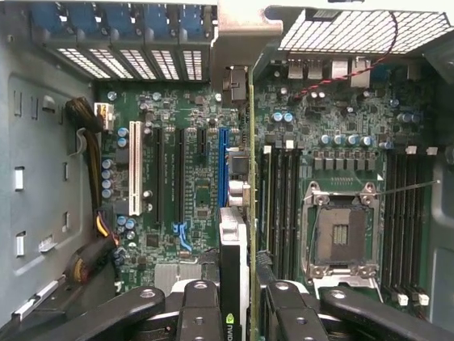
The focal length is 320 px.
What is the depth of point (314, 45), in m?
0.253
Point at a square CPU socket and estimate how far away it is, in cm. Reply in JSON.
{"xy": [342, 225], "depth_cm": 31.0}
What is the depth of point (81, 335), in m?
0.078
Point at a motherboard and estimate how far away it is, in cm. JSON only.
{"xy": [333, 143], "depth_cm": 30.7}
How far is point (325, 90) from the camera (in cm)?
30.3
